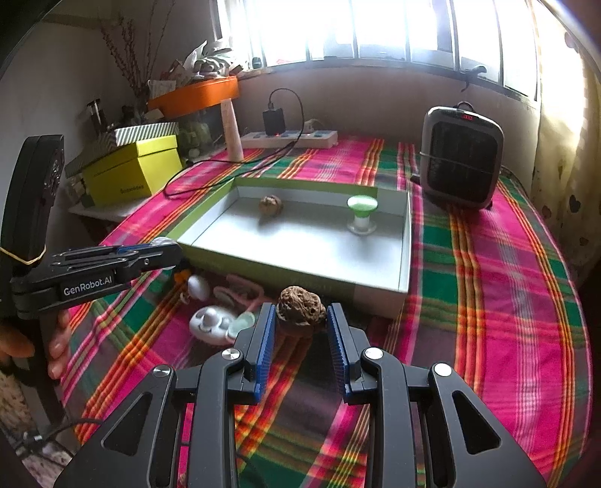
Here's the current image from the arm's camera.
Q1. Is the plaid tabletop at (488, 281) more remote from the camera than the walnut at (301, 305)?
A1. Yes

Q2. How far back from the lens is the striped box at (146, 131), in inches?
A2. 15.0 in

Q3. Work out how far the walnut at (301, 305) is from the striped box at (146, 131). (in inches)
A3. 20.6 in

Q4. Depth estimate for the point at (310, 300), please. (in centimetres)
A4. 12.4 cm

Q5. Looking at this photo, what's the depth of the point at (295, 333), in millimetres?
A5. 120 mm

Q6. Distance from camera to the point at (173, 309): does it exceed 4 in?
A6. Yes

